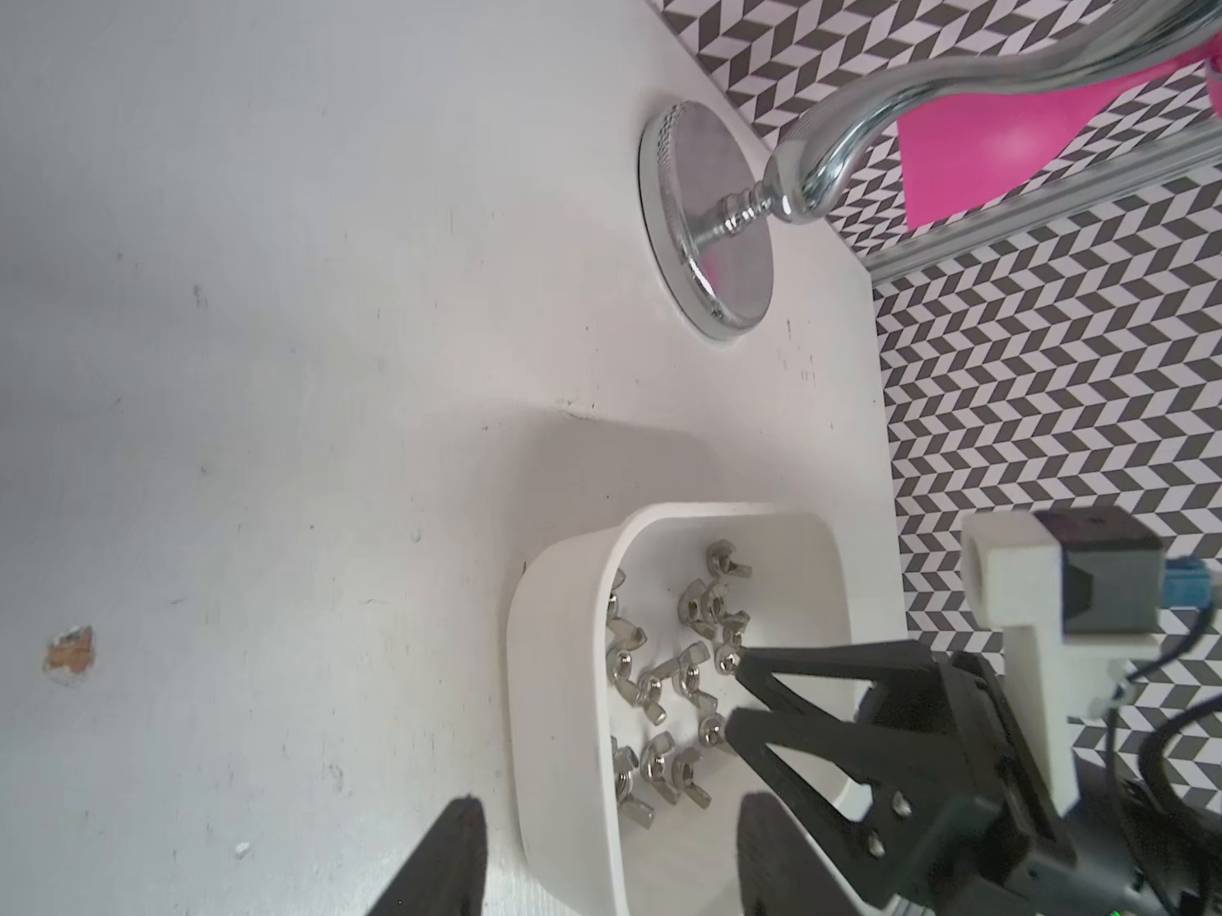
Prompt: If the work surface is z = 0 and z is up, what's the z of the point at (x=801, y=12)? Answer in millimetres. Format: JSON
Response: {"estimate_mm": 75}

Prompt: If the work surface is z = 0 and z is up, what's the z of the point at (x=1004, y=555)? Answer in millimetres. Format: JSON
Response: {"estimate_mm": 166}

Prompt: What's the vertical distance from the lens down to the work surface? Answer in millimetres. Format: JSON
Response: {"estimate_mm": 191}

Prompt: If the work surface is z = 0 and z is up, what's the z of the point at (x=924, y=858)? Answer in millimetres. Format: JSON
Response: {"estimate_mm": 131}

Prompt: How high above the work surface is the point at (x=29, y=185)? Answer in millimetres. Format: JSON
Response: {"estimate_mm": 0}

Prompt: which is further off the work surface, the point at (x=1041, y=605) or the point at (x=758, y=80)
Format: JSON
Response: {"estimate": "point at (x=1041, y=605)"}

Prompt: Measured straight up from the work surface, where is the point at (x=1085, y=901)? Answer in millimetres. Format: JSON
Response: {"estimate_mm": 171}

